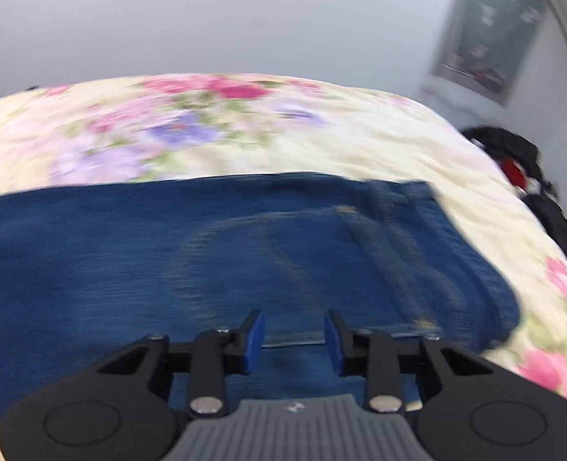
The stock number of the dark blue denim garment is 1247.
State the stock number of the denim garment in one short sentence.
The denim garment's stock number is 1247.
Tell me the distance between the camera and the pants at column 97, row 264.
21.4 centimetres
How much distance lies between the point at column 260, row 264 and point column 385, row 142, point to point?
33.0 centimetres
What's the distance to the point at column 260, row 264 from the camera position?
23.8 centimetres
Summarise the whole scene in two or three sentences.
A dark blue denim garment lies spread across a cream cloth with a floral print. The black fingers of a gripper reach in from the bottom of the view. Behind the cloth is a pale wall, with some blurry black and red items off to the right.
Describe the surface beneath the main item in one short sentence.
It is a cream-coloured fabric with a pink, purple and green floral print.
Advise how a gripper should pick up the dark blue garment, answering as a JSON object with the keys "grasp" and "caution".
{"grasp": "Pinch a fold or edge of the fabric between the fingers and lift slowly.", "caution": "Avoid catching the floral cloth underneath along with it."}
